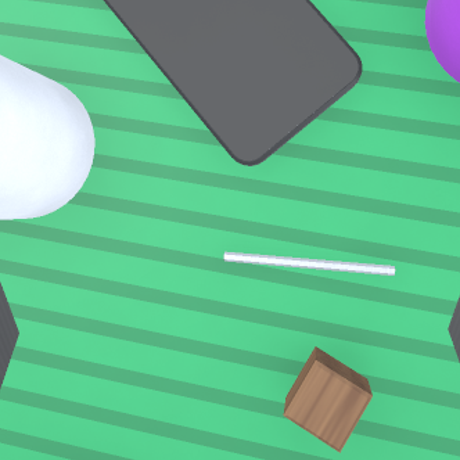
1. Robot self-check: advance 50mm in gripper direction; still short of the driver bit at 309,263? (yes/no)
yes
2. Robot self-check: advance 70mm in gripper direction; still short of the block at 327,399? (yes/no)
no
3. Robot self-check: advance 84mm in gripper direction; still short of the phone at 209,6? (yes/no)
yes
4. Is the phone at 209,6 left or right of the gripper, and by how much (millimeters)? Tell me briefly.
11mm left.
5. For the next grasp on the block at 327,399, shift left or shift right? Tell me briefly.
Right for the block at 327,399.
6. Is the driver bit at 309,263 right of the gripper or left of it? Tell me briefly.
Right, no doubt.
